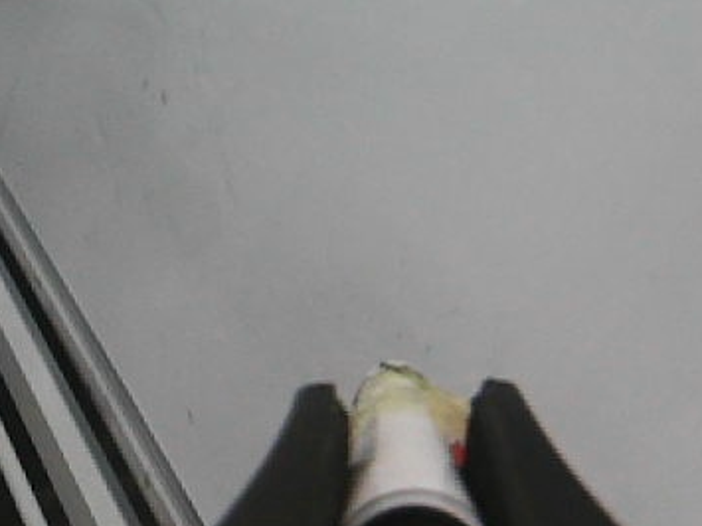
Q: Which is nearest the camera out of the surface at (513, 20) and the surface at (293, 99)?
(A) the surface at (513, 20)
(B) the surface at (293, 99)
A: A
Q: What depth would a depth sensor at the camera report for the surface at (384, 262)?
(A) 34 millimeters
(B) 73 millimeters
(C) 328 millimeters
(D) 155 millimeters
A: C
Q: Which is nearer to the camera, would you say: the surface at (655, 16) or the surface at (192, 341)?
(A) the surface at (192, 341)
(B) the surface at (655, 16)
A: B
